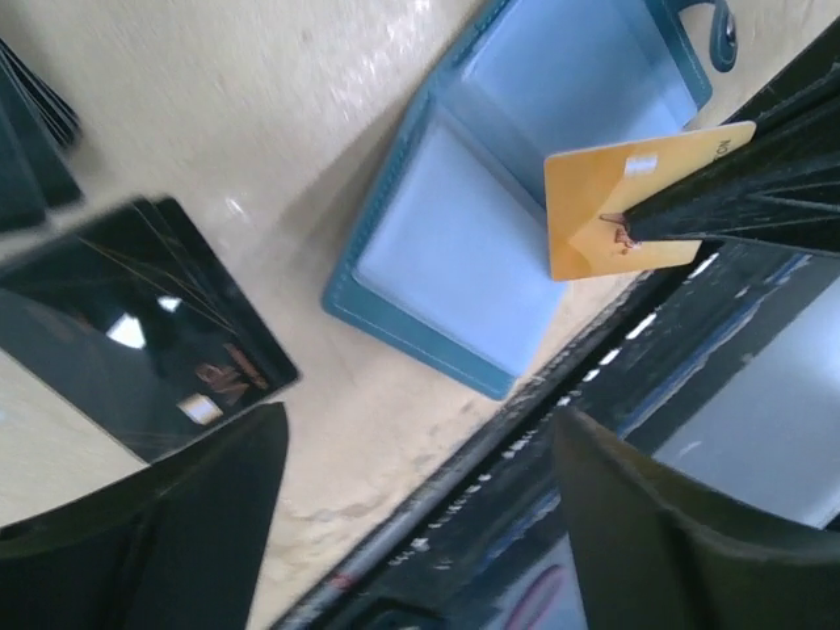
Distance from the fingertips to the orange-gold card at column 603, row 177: 84 mm.
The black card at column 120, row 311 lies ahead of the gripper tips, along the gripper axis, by 34 mm.
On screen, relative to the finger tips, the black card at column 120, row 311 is higher.
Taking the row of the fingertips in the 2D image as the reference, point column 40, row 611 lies below it.
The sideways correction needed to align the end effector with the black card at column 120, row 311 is 91 mm left.
